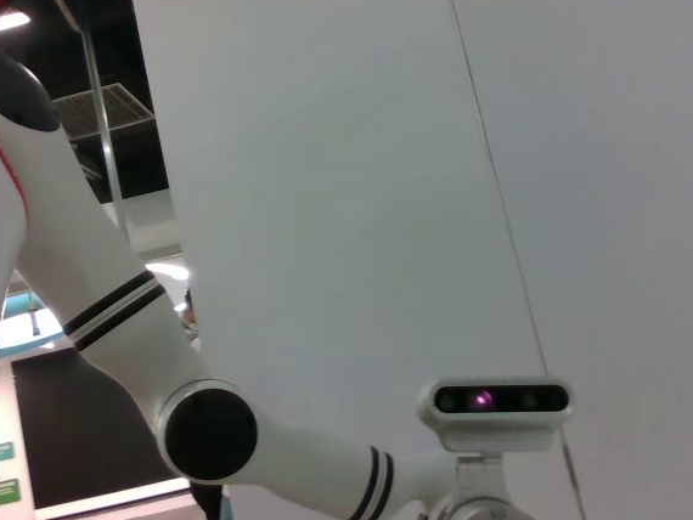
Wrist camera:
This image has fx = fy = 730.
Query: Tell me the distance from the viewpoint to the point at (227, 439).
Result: 48.2 centimeters
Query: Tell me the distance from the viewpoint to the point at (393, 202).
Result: 80.5 centimeters
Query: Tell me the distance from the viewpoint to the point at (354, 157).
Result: 81.3 centimeters
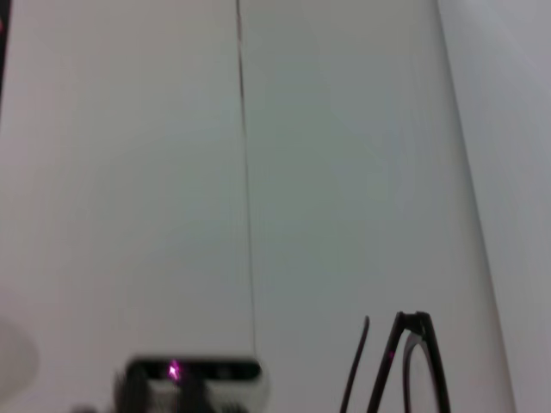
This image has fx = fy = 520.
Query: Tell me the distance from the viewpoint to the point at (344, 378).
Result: 72.7 centimeters
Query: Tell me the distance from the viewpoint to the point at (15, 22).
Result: 76.6 centimeters
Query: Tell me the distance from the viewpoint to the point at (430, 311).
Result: 76.3 centimeters
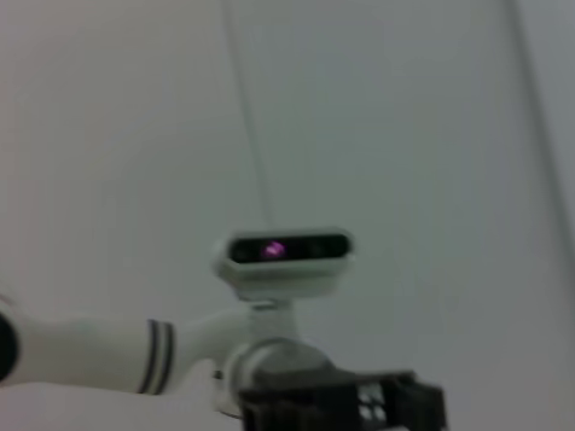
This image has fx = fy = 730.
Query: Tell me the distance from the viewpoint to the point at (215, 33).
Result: 85.4 centimeters
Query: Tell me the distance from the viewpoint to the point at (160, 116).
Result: 84.3 centimeters
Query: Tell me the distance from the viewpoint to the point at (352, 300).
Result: 85.3 centimeters
